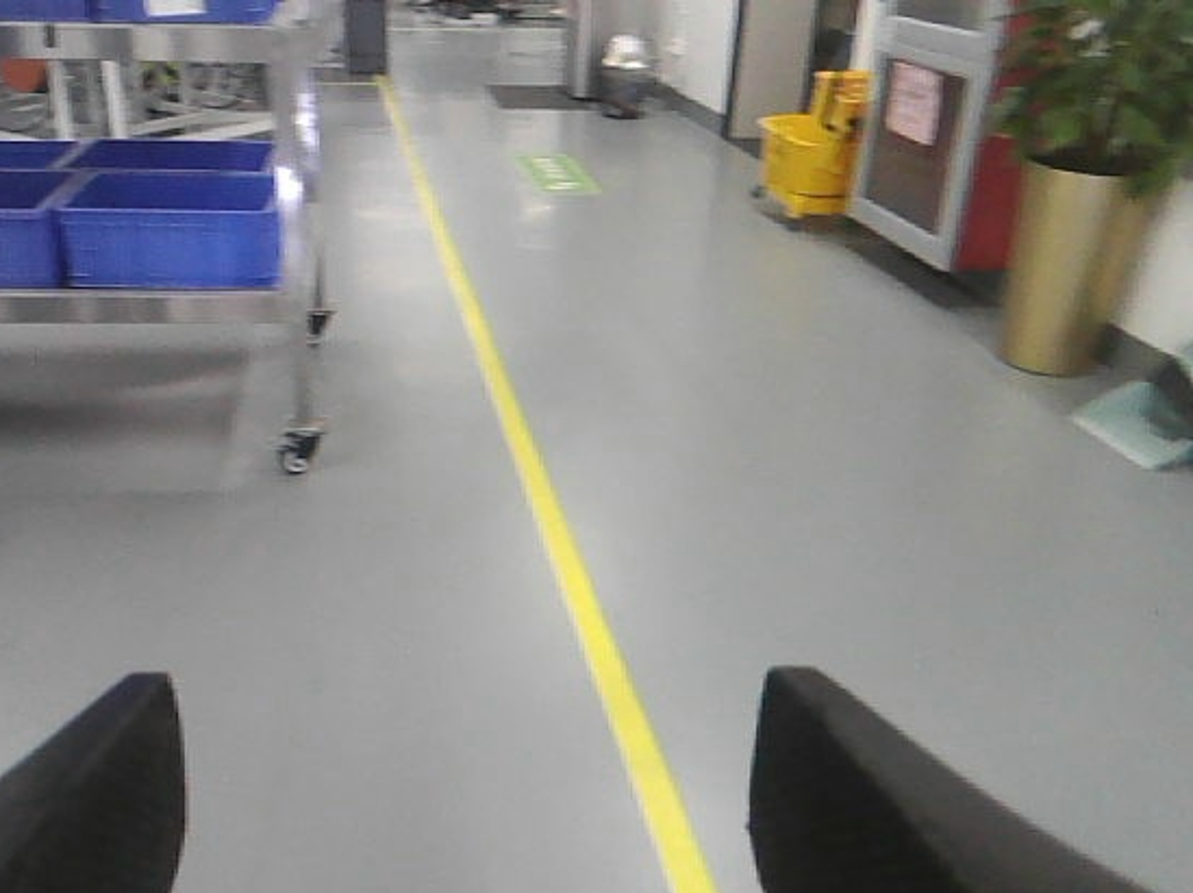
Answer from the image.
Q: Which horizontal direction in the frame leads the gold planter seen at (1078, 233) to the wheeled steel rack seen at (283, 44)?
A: left
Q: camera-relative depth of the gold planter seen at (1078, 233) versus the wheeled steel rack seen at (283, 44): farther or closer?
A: farther
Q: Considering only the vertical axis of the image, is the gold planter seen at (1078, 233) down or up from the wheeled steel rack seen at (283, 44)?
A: down
